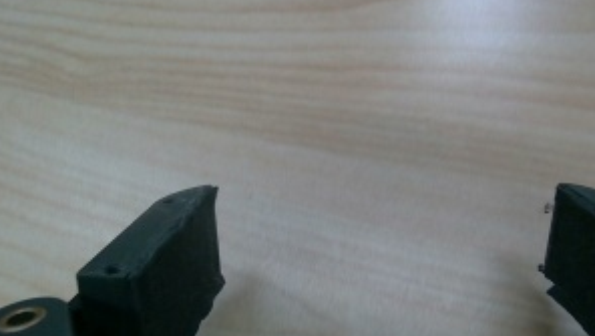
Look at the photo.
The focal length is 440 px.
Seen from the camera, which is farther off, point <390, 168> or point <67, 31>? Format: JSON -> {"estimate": "point <67, 31>"}
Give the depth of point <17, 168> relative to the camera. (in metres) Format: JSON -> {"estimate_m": 0.141}
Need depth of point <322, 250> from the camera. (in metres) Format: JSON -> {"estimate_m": 0.114}
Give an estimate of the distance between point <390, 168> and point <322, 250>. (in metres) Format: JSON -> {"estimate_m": 0.032}
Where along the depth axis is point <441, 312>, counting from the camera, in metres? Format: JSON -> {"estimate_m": 0.101}
